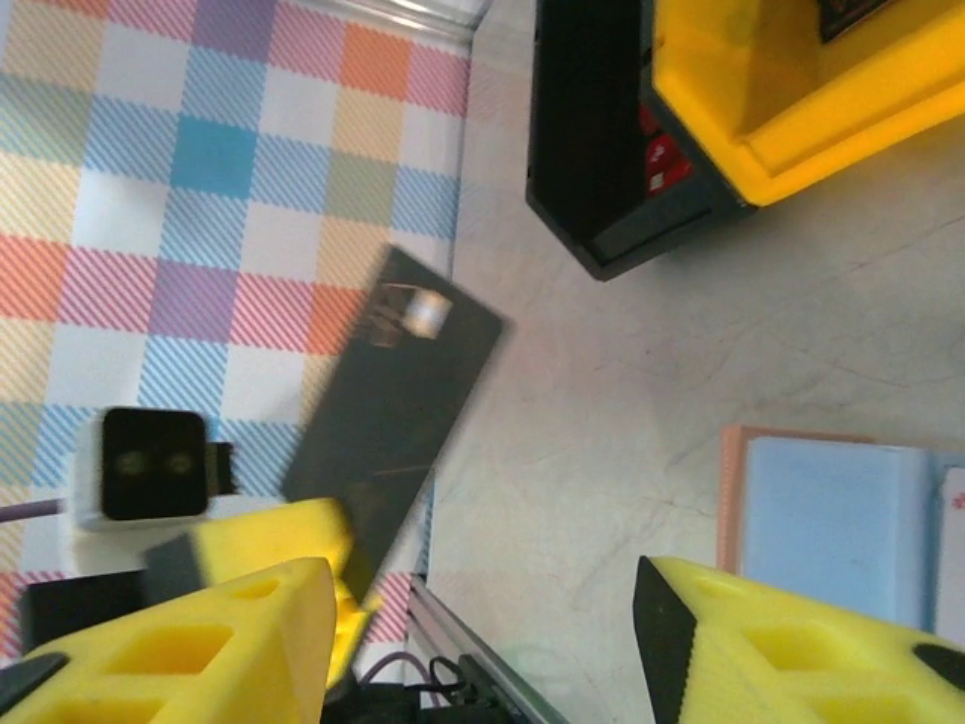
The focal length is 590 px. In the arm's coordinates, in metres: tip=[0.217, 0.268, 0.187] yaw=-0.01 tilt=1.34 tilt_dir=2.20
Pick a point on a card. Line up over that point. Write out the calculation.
Card: pixel (395, 409)
Going straight down, the gripper lands: right of the picture
Error right in the picture ≈ -0.050 m
Error up in the picture ≈ 0.046 m
Picture right, in the arm's axes = (cos(yaw), sin(yaw)) = (cos(-0.01), sin(-0.01)) = (1.000, -0.010)
Picture up, in the arm's axes = (-sin(yaw), cos(yaw)) = (0.010, 1.000)
Move = error right * picture right + error up * picture up = -0.050 * (1.000, -0.010) + 0.046 * (0.010, 1.000) = (-0.050, 0.046) m
New position = tip + move = (0.217, 0.268) + (-0.050, 0.046) = (0.167, 0.314) m
Length of the move = sqrt((-0.050)^2 + 0.046^2) = 0.068 m
Already lined up (within 0.02 m)? 0.068 >= 0.02, so no
